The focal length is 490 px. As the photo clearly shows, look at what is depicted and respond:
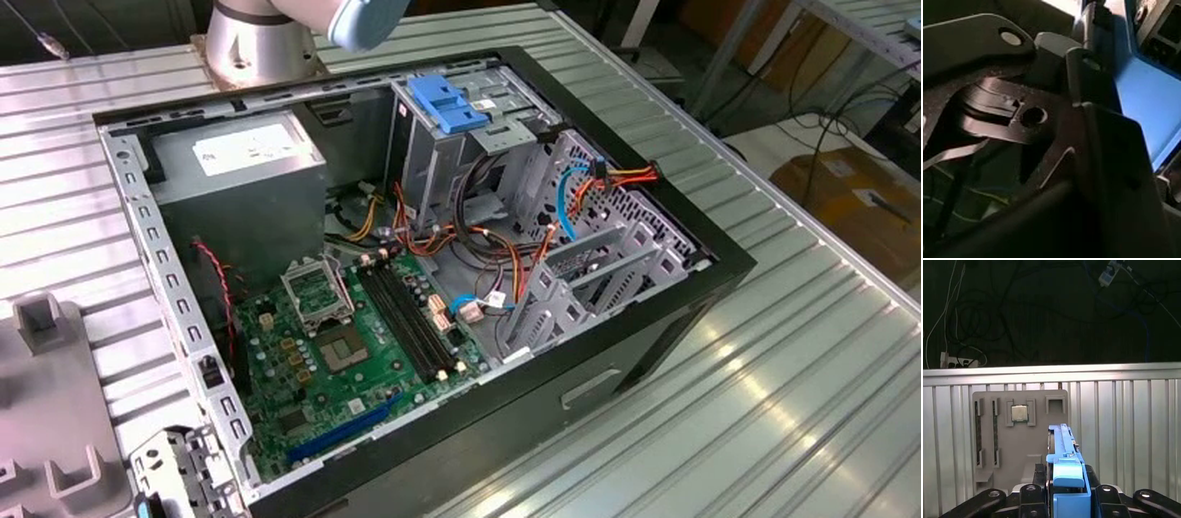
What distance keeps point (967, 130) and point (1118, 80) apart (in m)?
0.041

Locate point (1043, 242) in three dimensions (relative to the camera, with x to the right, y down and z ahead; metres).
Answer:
(-0.001, 0.017, 0.075)

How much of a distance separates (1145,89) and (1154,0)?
0.028 meters

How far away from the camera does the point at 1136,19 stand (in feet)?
0.463

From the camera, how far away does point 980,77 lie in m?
0.102

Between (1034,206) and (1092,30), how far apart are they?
0.082 metres

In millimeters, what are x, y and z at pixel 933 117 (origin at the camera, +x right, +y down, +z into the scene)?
(-23, -2, 98)

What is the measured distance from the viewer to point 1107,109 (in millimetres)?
103

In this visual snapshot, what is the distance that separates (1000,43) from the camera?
10.7cm

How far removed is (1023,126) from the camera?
0.371 ft

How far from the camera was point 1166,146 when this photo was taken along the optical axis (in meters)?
0.133

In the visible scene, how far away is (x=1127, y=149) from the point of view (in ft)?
0.294

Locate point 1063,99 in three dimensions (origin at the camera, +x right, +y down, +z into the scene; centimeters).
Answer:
(0.3, -0.7, 10.9)

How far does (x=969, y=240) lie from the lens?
71 mm

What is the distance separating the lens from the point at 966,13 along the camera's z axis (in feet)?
4.471
